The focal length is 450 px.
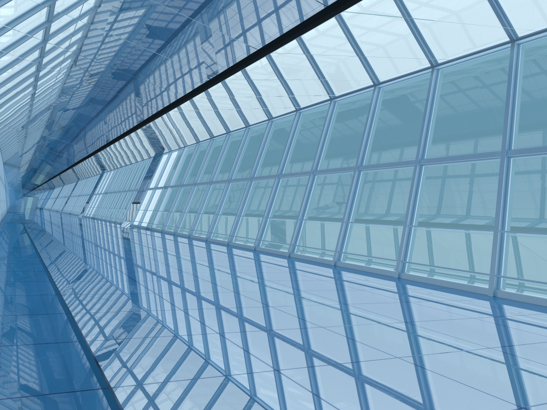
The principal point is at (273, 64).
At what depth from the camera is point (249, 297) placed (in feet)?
17.6

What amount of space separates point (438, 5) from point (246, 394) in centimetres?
517

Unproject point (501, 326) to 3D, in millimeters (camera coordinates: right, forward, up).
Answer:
(2331, 4627, -2685)

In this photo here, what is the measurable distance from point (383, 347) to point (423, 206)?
50.6 m

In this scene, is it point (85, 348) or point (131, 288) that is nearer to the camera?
point (85, 348)

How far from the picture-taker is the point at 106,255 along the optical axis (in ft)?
29.7

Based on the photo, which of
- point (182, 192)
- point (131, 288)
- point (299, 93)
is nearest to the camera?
point (131, 288)

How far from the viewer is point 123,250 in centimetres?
1046

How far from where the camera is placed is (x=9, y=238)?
1190 cm

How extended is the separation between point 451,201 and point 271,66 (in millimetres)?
50114

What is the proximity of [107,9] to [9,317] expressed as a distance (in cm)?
487

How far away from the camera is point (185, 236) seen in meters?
18.9

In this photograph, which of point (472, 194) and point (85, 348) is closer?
point (85, 348)

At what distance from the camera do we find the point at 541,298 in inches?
246

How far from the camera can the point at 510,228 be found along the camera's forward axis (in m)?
52.9

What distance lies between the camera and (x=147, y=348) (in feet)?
10.2

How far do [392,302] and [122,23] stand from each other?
5961mm

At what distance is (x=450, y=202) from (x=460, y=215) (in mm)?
1897

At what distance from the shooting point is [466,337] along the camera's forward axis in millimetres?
4040

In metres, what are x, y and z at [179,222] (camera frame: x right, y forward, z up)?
(-4.24, 20.44, -7.18)

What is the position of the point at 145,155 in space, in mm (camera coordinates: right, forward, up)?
(-8076, 28548, -5743)

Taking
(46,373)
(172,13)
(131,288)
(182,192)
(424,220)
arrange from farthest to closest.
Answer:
(424,220)
(182,192)
(172,13)
(131,288)
(46,373)

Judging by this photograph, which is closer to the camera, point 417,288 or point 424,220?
point 417,288
